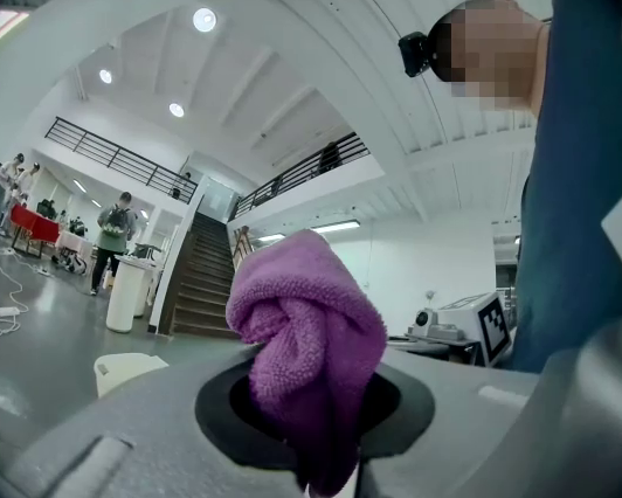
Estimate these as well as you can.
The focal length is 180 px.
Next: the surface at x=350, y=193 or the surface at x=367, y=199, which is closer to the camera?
the surface at x=350, y=193

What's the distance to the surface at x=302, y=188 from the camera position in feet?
9.8 feet

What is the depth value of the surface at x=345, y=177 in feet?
7.5 feet

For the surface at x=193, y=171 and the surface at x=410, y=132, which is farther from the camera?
the surface at x=193, y=171

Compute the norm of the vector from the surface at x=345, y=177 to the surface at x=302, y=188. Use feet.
3.1 feet

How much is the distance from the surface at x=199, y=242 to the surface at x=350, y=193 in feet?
12.3 feet

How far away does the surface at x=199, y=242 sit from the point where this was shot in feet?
13.1 feet

